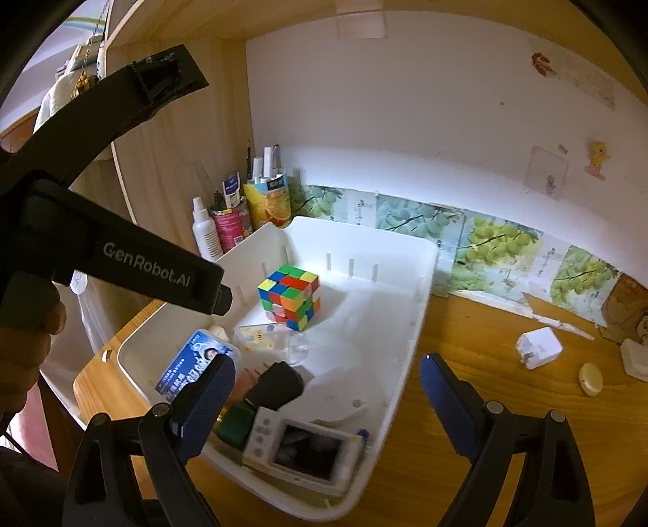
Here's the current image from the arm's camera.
Can you tell how far the spot at pixel (343,372) is from the camera? No need to be exact. about 25 centimetres
Work out whether the spot at pixel (294,91) or the spot at pixel (401,329) is the more distant one. the spot at pixel (294,91)
distance camera the spot at pixel (273,220)
No need to be exact. about 45 centimetres
How far away from the viewer does the spot at pixel (163,155) sit? No need to be exact. about 29 centimetres
What distance separates the spot at pixel (520,328) from the camera? No need to be exact. about 28 centimetres
Along the viewing direction, how far away is the spot at pixel (194,406)? No need to be exact. about 7 centimetres
dist the spot at pixel (294,91) to the spot at pixel (401,329)? No need to be exact. about 44 centimetres
Could you tell me how far apart the spot at pixel (194,406) and the spot at pixel (520,328) really are? No need to be exact. about 39 centimetres
